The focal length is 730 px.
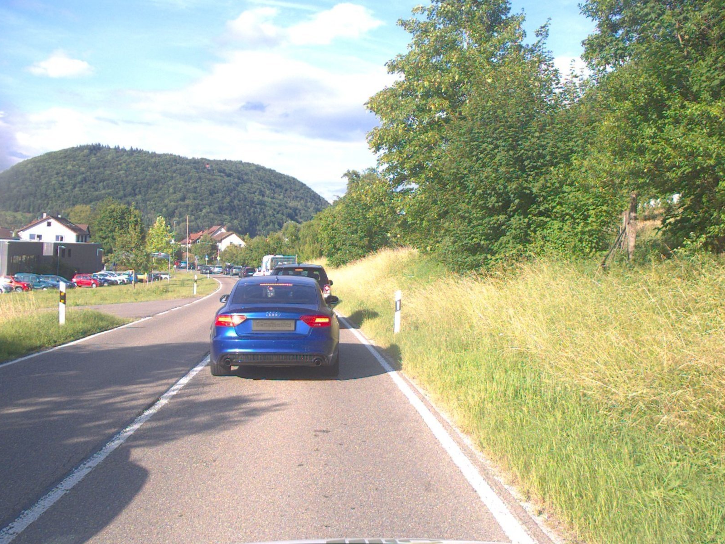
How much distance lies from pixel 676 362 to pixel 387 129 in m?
23.6

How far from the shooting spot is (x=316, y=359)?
31.4 ft

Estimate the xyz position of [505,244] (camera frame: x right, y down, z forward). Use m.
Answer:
(4.66, -0.85, 23.86)

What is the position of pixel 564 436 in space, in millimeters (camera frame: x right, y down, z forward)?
(1653, 1286, 6038)

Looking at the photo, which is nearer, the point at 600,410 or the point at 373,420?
the point at 600,410

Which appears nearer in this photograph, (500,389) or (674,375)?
(674,375)

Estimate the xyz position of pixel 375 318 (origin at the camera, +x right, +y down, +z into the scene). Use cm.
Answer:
(36, 122, 2000)

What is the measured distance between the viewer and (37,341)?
44.1 feet

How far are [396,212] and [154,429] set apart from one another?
2847cm

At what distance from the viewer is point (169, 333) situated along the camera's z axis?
1685 centimetres

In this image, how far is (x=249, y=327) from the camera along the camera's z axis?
9514mm

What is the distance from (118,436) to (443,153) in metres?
24.3

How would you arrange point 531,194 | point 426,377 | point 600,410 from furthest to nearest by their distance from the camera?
point 531,194 → point 426,377 → point 600,410

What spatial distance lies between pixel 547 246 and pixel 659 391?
16.2m

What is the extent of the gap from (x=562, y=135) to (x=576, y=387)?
16.6m

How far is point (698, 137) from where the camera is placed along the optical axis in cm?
1092

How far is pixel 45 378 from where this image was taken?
387 inches

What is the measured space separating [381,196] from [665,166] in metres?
21.3

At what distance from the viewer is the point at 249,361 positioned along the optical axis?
9530mm

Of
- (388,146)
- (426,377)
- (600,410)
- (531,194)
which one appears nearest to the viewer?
(600,410)

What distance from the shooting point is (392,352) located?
13.7 m

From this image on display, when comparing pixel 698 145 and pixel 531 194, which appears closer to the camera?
pixel 698 145

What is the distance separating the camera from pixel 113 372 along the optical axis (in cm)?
1048
